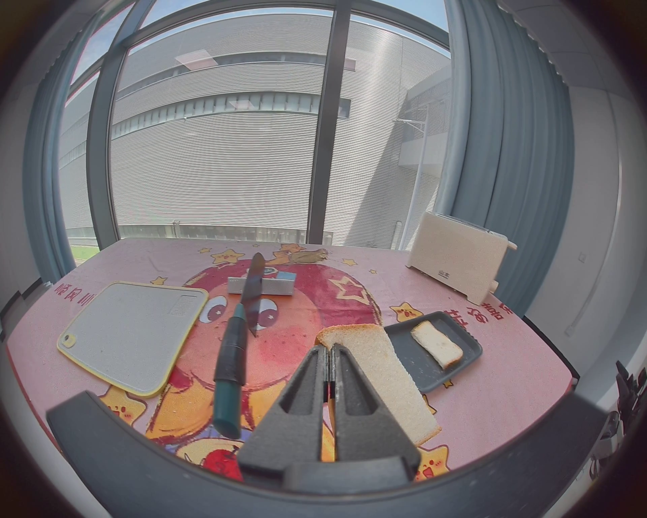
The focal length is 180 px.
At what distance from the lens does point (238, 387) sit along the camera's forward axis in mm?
112

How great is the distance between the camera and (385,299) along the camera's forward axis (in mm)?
326

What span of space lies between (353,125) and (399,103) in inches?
10.21

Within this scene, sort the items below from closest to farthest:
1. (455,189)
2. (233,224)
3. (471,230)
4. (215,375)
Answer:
(215,375) < (471,230) < (455,189) < (233,224)

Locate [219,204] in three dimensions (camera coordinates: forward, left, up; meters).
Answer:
(0.767, 0.507, 0.268)

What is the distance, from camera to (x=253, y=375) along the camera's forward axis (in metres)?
0.17

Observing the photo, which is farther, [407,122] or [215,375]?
[407,122]

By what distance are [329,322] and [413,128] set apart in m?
0.93

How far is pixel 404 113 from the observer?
2.081 feet

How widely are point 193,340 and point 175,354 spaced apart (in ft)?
0.11

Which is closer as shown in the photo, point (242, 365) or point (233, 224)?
point (242, 365)

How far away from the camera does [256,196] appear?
0.77 m

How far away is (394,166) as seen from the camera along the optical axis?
75.0cm

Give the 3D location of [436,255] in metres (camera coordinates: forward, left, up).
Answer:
(0.397, -0.283, 0.010)

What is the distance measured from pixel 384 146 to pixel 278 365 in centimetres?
89.6

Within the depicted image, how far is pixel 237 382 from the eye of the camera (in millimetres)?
113

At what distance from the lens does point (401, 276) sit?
0.42 metres

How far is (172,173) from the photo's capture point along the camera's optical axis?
67.2cm

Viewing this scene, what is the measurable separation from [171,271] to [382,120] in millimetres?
955

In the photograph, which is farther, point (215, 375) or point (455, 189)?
point (455, 189)

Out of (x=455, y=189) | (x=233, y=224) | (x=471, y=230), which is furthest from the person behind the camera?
(x=233, y=224)

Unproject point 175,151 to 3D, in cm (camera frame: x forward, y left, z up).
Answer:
(62.4, 73.2, 53.5)

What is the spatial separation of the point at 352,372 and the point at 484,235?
419 mm
